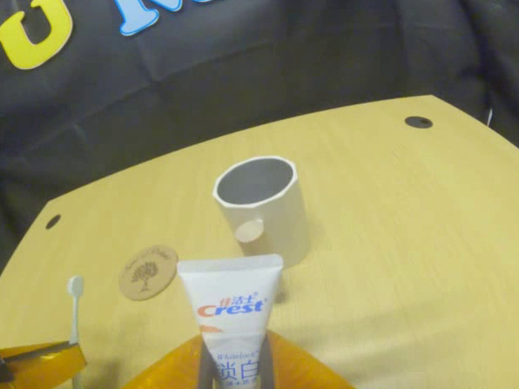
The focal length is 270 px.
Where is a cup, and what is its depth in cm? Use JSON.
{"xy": [262, 209], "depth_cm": 20.7}
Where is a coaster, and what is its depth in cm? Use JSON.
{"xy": [148, 272], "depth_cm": 33.3}
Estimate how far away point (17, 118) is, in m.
0.58
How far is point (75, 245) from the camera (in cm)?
45.4
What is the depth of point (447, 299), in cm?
17.7
